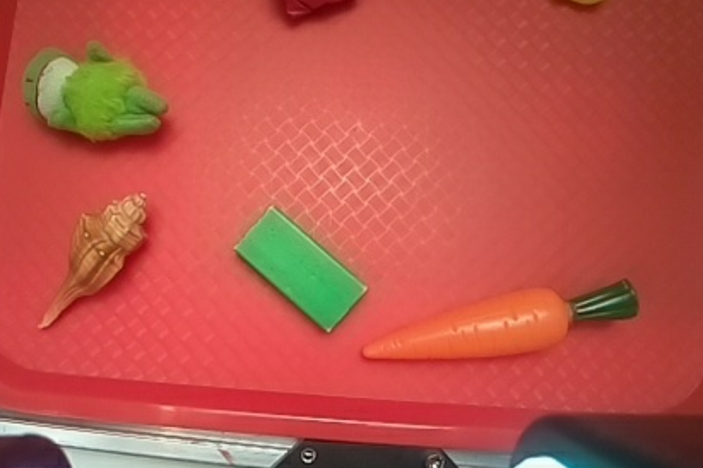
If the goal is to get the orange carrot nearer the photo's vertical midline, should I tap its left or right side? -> right
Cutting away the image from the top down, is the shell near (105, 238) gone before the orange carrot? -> yes
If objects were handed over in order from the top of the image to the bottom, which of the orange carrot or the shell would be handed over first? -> the shell
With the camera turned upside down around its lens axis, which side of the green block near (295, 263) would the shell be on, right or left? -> right
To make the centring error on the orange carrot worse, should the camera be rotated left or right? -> left
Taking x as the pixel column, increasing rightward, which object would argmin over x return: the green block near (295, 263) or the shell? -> the shell
